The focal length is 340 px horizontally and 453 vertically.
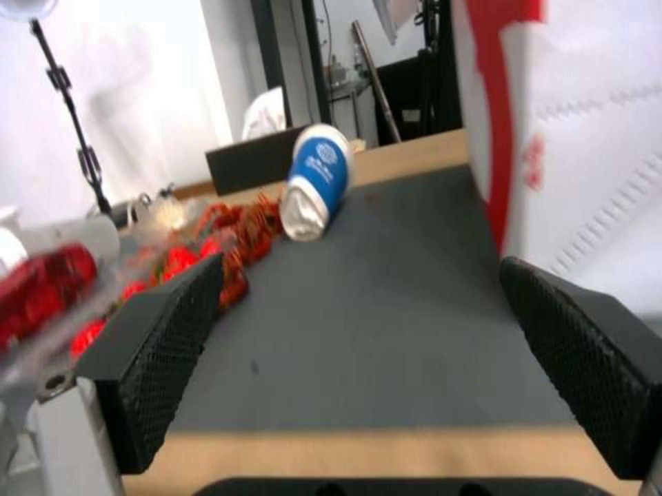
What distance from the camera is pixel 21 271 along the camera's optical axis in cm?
37.8

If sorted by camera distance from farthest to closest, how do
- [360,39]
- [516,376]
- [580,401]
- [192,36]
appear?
[360,39] → [192,36] → [516,376] → [580,401]

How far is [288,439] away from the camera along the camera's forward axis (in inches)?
7.24

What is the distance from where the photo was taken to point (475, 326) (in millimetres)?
215

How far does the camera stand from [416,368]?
7.87 inches

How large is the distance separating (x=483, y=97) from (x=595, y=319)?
0.19 meters

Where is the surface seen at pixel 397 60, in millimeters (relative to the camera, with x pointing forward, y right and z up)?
(2651, 554, 1128)

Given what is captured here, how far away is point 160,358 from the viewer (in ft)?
0.26

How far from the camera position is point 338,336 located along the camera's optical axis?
0.24 m

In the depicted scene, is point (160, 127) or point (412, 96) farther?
point (412, 96)

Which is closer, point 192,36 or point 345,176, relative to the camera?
point 345,176

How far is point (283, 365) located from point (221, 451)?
2.38 inches

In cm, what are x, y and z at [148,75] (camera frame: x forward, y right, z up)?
(82.7, -45.4, 32.4)

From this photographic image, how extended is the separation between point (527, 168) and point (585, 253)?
0.05 meters

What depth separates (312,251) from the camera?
14.88 inches

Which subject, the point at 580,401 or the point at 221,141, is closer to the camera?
the point at 580,401

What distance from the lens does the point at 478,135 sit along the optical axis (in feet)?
0.88

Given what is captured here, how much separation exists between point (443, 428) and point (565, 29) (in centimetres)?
15.6

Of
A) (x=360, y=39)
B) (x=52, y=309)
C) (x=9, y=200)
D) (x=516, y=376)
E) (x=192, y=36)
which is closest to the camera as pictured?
(x=516, y=376)

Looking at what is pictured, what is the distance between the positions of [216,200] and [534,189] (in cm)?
65.4

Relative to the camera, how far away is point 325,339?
246 millimetres

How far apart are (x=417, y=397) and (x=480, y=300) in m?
0.09

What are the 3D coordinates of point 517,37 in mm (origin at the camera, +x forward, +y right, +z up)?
(166, 96, 80)
